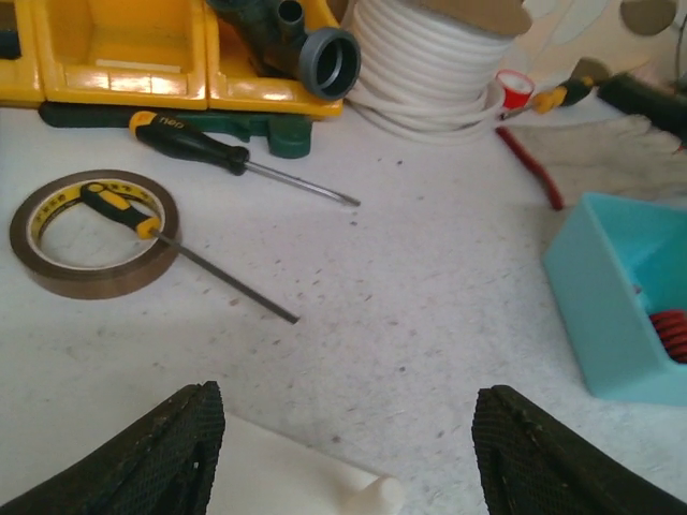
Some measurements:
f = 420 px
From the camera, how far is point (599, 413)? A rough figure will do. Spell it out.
Eleven inches
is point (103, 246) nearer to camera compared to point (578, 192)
Yes
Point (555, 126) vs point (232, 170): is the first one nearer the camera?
No
